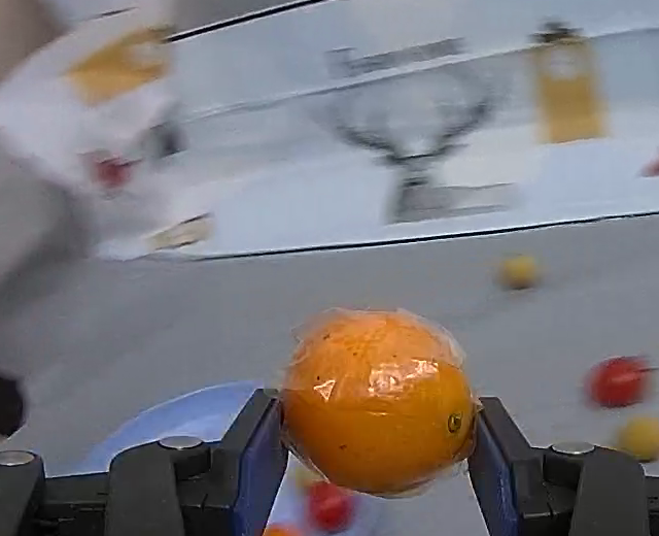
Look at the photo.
- Tell me the distance between pixel <138, 140> and pixel <33, 502>. Measure in mm.
- I get 731 mm.
- Tell me the distance between pixel <618, 88> and pixel <153, 405>. Measure in mm.
- I get 494 mm.
- Tell me the distance between pixel <604, 479> and pixel <312, 78>. Measure in mm.
- I get 704 mm.
- Tell me the distance from the camera to pixel <481, 339>. Measure in mm.
- Roughly 522 mm.
- Find which of pixel <618, 88> and pixel <33, 502> lies farther from the camera.
- Looks like pixel <618, 88>.
- Is pixel <153, 405> farther from the camera than pixel <604, 479>, or is it the other way around?
- The more distant is pixel <153, 405>.
- Find the distance between pixel <138, 140> and the camera. Measure in mm.
- I'd say 781 mm.
- What is the distance between the camera and pixel <312, 78> (mm)?
- That's 756 mm.
